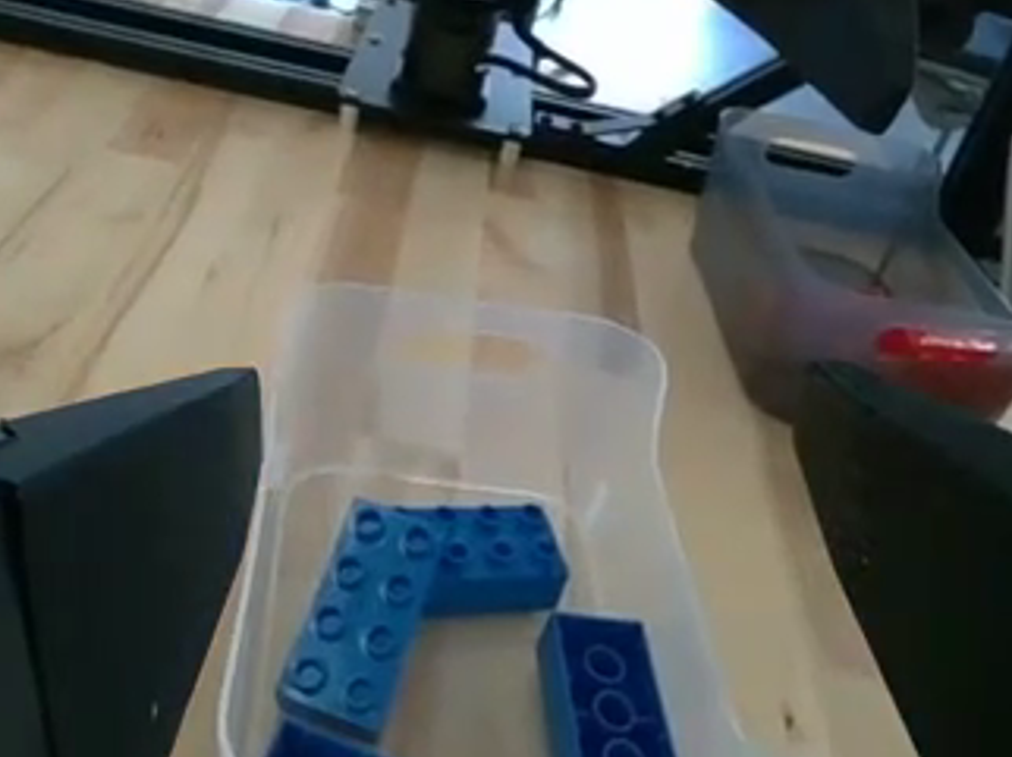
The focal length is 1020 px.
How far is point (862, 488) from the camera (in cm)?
9.1
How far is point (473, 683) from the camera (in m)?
0.334
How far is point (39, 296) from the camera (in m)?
0.458
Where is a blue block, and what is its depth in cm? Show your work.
Pixel: (598, 683)
Edges: (544, 710), (659, 694)
Size in pixels = √((659 − 544)² + (710 − 694)²) = 116 px
True size ≈ 3.7 cm
Depth = focal length × true size / size in pixels = 1020 × 3.7 / 116 = 32.5 cm
